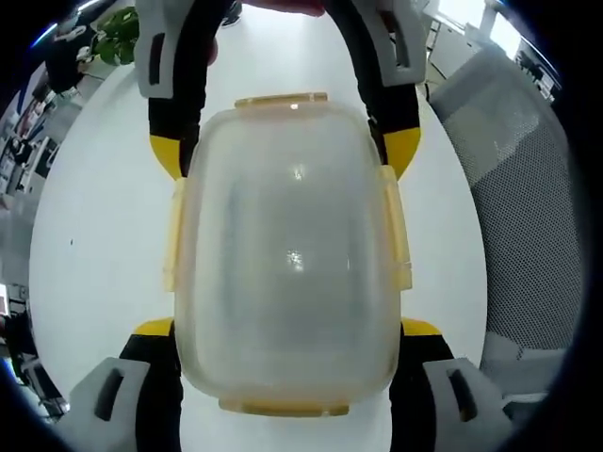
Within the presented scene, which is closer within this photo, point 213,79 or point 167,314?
point 167,314

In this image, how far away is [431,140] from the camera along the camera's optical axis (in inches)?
7.10

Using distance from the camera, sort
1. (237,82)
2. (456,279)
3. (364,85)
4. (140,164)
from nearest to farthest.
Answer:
(364,85)
(456,279)
(140,164)
(237,82)

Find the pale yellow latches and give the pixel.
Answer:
(400, 235)

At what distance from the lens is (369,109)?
0.078m

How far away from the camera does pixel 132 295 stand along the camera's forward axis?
15.0 cm

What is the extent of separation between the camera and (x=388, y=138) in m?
0.085

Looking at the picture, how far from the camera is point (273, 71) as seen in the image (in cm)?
22.7

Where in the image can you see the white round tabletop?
[104,235]

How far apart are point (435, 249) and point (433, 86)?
0.873 ft

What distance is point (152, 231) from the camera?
0.168 metres

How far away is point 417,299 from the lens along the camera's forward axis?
0.137m

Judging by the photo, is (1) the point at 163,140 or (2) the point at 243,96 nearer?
(1) the point at 163,140

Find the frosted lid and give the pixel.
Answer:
(287, 254)

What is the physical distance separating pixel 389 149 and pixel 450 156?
0.546 ft

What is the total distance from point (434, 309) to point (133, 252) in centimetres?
30.2

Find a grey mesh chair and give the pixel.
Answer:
(528,217)

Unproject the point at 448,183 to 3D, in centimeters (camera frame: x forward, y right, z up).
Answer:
(16.4, 16.5, 4.9)

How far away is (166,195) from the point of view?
178 millimetres

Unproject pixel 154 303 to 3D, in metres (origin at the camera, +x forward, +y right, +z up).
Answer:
(0.147, -0.135, -0.072)

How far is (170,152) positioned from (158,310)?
0.475 feet
